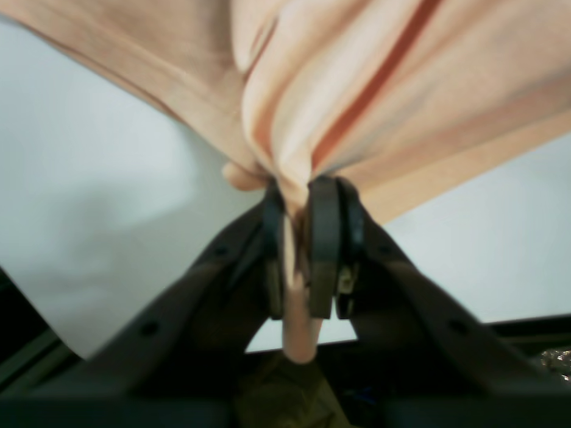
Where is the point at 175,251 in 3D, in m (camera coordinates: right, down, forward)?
(-0.076, 0.026, 0.237)

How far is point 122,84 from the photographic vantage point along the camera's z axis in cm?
19.1

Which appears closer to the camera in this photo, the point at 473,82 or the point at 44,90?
the point at 473,82

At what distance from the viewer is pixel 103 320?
32.3cm

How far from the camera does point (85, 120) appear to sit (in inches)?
8.81

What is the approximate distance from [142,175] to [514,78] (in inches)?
8.02

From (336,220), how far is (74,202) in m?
0.25

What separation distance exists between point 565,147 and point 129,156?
0.745ft

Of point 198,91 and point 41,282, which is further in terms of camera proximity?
point 41,282

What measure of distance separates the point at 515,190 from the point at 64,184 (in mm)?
293

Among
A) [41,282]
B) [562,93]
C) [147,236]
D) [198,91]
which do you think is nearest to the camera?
[562,93]

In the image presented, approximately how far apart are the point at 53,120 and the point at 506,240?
0.931 feet

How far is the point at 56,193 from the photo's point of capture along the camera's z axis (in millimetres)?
273

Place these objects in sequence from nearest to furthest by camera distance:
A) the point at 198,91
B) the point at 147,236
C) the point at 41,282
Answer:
the point at 198,91 → the point at 147,236 → the point at 41,282

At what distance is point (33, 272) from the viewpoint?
13.53 inches

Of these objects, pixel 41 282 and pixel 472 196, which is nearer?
pixel 472 196

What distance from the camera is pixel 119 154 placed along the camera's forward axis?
0.22 meters

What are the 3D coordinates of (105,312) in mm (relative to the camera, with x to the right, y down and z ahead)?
(-165, 91, 315)

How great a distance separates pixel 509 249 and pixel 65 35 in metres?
0.26

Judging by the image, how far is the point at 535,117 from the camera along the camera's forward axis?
0.11 m

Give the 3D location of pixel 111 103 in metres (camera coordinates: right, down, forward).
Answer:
(-0.104, -0.066, 0.206)

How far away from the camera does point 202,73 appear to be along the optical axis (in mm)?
170

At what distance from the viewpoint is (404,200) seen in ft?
0.45
